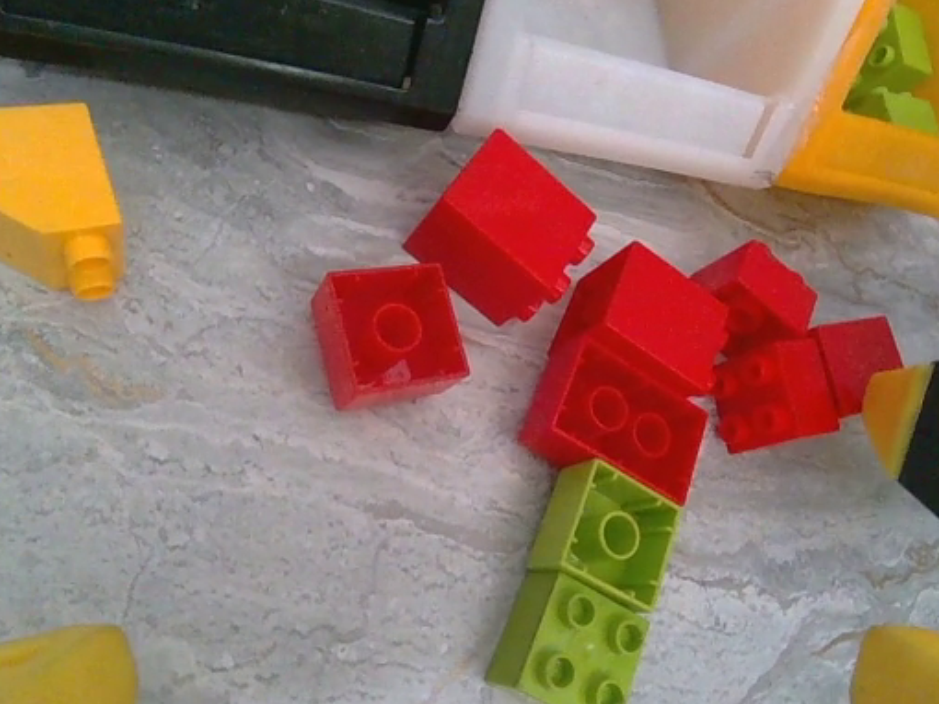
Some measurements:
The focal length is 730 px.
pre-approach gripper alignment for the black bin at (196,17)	left by 0.068 m, then up by 0.079 m
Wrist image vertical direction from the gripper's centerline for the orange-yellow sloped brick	up
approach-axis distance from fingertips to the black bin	0.116 m
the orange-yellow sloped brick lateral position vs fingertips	left by 0.095 m
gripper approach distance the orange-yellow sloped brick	0.079 m
